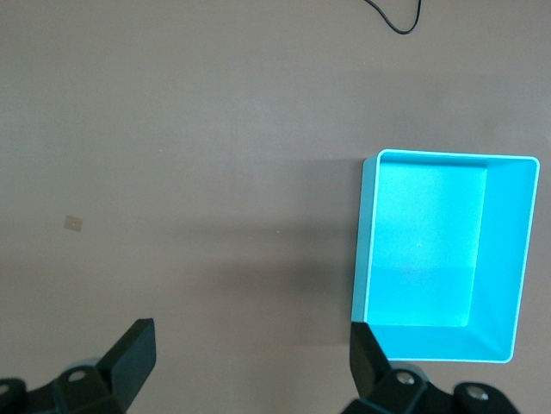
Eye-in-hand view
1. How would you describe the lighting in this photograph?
The lighting is soft and indoor in character, with diffuse shadows falling across the surface.
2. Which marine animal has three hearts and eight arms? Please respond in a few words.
The octopus
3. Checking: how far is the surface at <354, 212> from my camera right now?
57.8 cm.
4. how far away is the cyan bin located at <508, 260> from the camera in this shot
52.0 cm.
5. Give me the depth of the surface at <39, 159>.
55.3 cm.
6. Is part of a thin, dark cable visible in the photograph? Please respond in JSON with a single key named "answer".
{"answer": "yes"}
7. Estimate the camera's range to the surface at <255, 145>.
56.0 cm.
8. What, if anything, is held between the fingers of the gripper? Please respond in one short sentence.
Nothing is held between the gripper's fingers.
